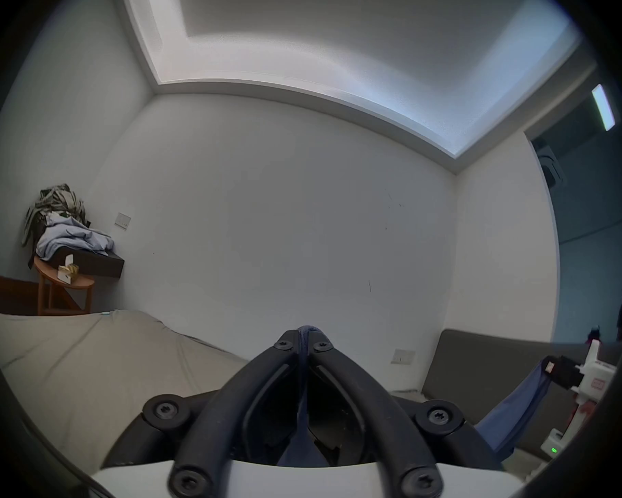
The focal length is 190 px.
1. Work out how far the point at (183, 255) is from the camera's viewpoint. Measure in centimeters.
103.1 centimeters
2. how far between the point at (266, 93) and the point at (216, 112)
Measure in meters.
0.458 meters
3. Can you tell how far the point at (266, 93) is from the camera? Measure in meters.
1.249 meters
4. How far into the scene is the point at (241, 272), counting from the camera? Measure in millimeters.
1062 millimeters
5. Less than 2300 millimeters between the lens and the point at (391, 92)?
yes
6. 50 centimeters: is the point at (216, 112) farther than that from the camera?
yes
